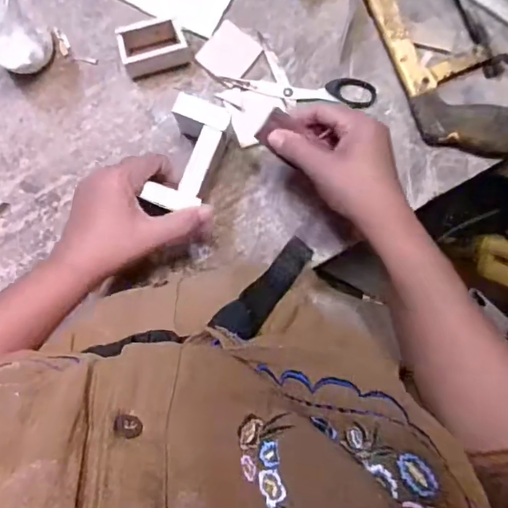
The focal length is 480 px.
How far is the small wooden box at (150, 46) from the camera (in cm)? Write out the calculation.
Opposite edges: (119, 56), (185, 37)
Real span ≈ 6.6 cm
Span in the image = √((185 - 119)² + (56 - 37)²) = 69 px
Distance from the camera = focal length × real span / span in the image = 480 × 6.6 / 69 = 45.9 cm
